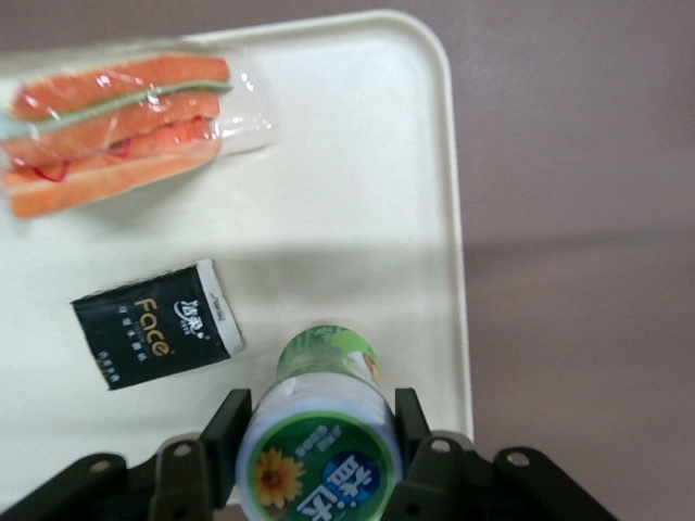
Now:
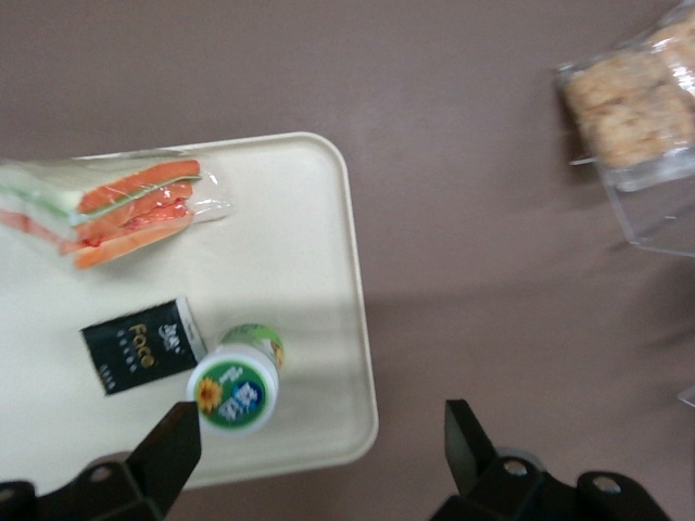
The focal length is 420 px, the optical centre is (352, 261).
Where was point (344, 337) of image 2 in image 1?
[431, 322]
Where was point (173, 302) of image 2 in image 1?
[193, 268]
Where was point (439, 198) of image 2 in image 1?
[586, 120]
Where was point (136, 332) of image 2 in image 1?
[143, 309]
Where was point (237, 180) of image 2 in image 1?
[283, 91]
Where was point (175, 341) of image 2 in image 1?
[197, 323]
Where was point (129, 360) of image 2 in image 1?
[136, 347]
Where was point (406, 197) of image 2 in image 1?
[535, 118]
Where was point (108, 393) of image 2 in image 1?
[111, 388]
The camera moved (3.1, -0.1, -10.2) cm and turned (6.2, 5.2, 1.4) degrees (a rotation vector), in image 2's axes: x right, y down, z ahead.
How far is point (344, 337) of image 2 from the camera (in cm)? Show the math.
Match in image 1: (431, 322)
Lens distortion: small
With the camera's turn undone = (431, 322) rotated by (-6.2, -5.2, -1.4) degrees = (395, 367)
Shift in x = 395 - 344 = 51 px
Pixels from centre = 395 - 352 = 43 px
Depth = (focal length * move right - pixels from centre * move ahead) / shift = (420 * 3.1 - 43 * (-10.2)) / 51 = (1302 - (-438.6)) / 51 = 1740.6 / 51 = 34.1 cm
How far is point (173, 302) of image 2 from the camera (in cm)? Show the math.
Match in image 1: (193, 268)
Lens distortion: small
With the camera's turn undone = (193, 268) rotated by (-6.2, -5.2, -1.4) degrees = (147, 320)
Shift in x = 147 - 173 = -26 px
Pixels from centre = 147 - 352 = -205 px
Depth = (focal length * move right - pixels from centre * move ahead) / shift = (420 * 3.1 - (-205) * (-10.2)) / (-26) = (1302 - 2091) / (-26) = -789 / (-26) = 30.3 cm
